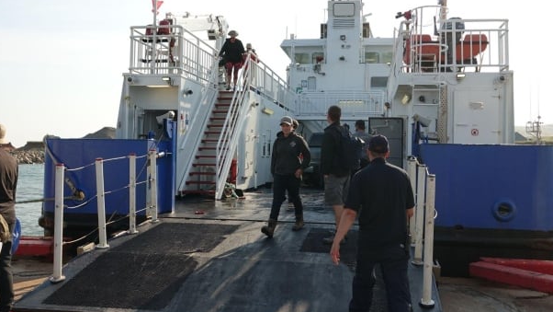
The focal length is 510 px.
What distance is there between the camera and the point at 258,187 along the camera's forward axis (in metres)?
13.7

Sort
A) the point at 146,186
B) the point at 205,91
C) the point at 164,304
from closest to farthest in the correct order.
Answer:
the point at 164,304
the point at 146,186
the point at 205,91

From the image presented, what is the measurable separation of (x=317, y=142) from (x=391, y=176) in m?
11.2

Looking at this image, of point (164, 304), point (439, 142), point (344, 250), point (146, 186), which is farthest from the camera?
point (439, 142)

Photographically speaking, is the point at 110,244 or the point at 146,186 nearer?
the point at 110,244

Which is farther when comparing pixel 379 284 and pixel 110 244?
pixel 110 244

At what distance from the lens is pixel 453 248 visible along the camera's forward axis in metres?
6.49

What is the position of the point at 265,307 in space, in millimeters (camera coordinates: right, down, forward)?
(-101, 1353, 4596)

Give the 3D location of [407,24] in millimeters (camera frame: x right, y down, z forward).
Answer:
(2899, -2910, 11075)

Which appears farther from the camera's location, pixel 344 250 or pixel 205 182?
pixel 205 182

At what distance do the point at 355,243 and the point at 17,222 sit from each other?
3838mm

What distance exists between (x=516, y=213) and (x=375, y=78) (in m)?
13.8

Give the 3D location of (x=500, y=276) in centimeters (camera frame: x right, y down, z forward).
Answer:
(259, 139, 585)

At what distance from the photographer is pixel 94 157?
728cm

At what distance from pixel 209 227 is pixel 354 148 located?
2355 millimetres

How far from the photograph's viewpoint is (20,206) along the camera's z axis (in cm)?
2588

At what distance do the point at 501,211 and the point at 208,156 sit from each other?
19.4 feet

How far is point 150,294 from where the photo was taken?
4.92 meters

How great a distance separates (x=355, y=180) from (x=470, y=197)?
124 inches

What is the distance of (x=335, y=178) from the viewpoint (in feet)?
19.7

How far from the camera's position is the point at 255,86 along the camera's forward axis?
1319 cm

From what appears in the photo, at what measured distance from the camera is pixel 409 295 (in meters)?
3.87

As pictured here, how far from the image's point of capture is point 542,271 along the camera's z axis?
600cm
